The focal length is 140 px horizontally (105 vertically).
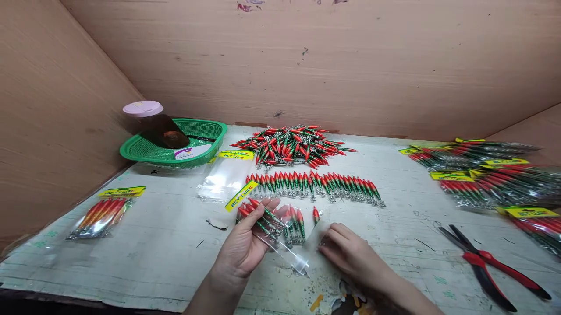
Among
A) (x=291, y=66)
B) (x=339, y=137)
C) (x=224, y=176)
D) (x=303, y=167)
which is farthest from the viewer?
(x=339, y=137)

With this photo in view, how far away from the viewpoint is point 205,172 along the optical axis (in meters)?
0.436

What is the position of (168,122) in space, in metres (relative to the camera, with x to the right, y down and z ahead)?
(-0.349, -0.153, 0.446)

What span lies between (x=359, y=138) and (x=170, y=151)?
29.20 inches

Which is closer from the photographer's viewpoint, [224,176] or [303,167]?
[224,176]

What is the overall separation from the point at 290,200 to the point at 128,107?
0.539 metres

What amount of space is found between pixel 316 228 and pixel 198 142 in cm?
54.5

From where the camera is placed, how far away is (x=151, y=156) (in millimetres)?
471

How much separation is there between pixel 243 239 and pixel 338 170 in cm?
37.9

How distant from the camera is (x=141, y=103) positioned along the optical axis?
14.68 inches

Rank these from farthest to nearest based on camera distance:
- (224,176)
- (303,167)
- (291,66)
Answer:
(303,167), (224,176), (291,66)

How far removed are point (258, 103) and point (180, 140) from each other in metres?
0.330

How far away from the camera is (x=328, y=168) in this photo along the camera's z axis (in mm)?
468

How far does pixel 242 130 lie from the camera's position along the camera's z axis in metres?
0.569

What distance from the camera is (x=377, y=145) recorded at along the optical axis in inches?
21.93

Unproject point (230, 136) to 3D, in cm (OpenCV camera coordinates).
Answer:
(-18.5, -11.9, 55.8)

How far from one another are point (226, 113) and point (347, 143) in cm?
48.1

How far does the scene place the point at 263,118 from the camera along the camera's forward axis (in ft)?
1.619

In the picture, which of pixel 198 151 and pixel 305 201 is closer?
pixel 305 201

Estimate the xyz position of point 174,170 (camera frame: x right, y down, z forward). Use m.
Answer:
(-0.329, 0.053, 0.445)

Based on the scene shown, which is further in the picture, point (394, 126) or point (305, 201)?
point (394, 126)

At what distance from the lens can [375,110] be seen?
423mm

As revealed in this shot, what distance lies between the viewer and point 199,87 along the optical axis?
16.12 inches
